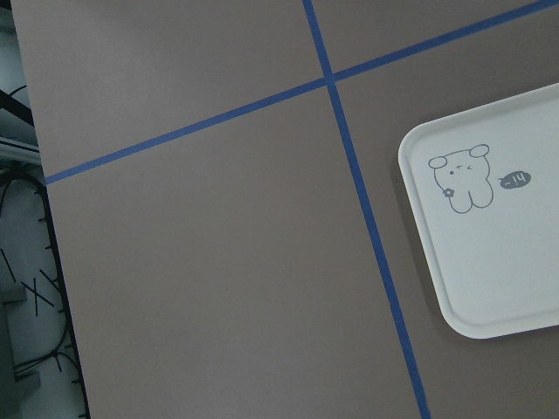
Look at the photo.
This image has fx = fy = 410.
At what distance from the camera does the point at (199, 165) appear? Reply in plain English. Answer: Depth: 19.3 inches.
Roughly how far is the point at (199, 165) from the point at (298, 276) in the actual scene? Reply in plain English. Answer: 7.0 inches
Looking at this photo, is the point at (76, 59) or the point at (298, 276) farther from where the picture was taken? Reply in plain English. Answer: The point at (76, 59).
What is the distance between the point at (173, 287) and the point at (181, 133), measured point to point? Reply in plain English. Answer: They're about 7.4 inches apart.
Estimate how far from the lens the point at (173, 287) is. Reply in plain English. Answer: Depth: 19.3 inches.
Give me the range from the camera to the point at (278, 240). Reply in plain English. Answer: Looks like 18.2 inches.
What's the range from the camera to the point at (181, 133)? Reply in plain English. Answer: 19.7 inches from the camera.
